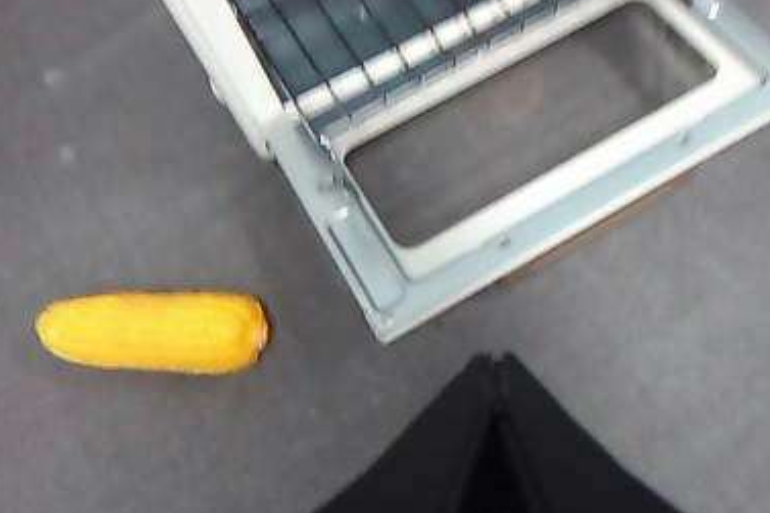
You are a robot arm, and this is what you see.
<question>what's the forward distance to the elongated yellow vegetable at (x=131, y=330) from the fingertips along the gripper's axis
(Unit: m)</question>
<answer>about 0.353 m</answer>
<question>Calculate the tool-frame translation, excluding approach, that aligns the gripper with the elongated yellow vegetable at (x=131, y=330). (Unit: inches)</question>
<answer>left by 7.9 in, down by 7.0 in</answer>
